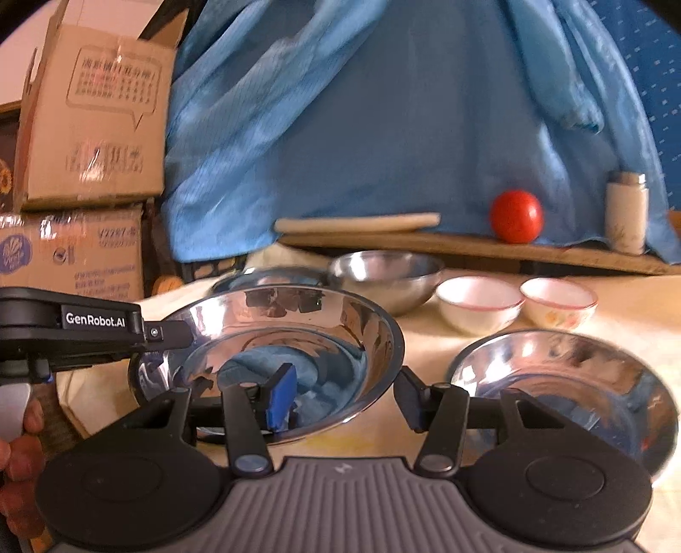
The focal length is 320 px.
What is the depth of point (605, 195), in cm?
30.8
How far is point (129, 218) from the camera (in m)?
0.297
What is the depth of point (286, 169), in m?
0.432
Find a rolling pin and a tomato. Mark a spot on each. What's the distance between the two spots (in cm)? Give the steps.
Rolling pin: pixel (358, 221), depth ≈ 42.6 cm
Tomato: pixel (516, 216), depth ≈ 32.7 cm
Difference across the image ≈ 18.6 cm
Depth difference = 42.6 - 32.7 = 9.9 cm
Total distance = √(difference across the image² + depth difference²) = √(18.6² + 9.9²) = 21.1 cm
